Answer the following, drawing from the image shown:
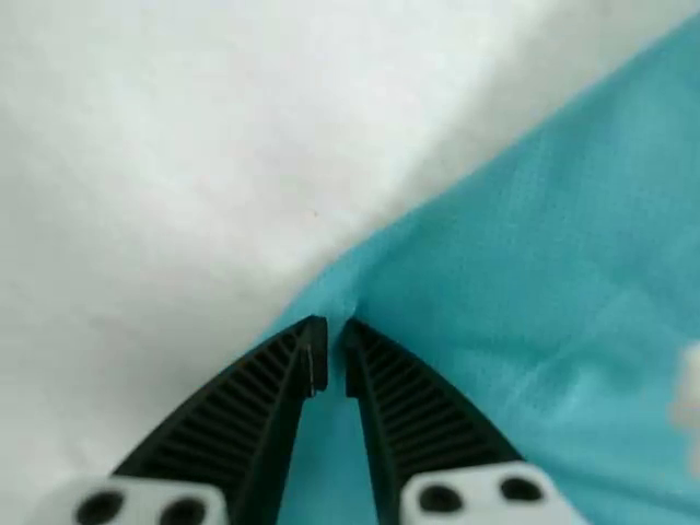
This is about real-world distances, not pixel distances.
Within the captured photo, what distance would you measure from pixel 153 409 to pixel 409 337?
7.4 cm

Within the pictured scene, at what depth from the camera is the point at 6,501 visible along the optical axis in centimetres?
15.1

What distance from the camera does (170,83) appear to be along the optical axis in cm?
11.4

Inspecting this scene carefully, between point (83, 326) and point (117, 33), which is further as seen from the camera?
point (83, 326)

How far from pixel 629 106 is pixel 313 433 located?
111mm

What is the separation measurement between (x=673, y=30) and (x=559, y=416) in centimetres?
9.4

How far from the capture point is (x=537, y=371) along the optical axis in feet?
0.420

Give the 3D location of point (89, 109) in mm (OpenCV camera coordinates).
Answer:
(-61, -36, 116)

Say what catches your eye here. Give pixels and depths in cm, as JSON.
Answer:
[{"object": "teal shirt", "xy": [526, 305], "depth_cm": 12.3}]

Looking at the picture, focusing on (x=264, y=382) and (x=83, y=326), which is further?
(x=83, y=326)

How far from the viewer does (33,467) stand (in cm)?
14.6

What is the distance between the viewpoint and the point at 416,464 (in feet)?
0.274

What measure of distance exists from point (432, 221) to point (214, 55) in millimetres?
63

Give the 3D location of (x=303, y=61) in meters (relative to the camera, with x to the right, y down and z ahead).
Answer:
(-0.010, -0.045, 0.111)

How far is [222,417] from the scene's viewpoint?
0.093 metres

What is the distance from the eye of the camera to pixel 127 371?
0.136m

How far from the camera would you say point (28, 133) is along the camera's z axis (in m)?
0.118
